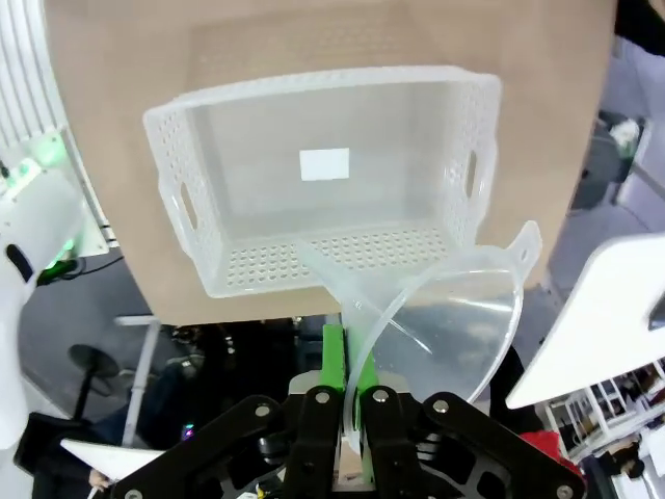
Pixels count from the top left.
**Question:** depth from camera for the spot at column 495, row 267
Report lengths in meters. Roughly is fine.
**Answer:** Maybe 0.15 meters.

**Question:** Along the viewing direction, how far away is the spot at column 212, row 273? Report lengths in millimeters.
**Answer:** Approximately 389 millimeters.

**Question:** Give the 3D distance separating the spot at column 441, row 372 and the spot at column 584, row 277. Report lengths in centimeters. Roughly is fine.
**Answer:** The distance is about 55 centimeters.

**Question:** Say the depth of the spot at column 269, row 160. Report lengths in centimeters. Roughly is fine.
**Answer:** Depth: 37 centimeters.

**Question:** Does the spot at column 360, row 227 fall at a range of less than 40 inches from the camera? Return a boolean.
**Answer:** true

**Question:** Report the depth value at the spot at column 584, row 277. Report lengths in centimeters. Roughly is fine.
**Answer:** Looks like 56 centimeters.

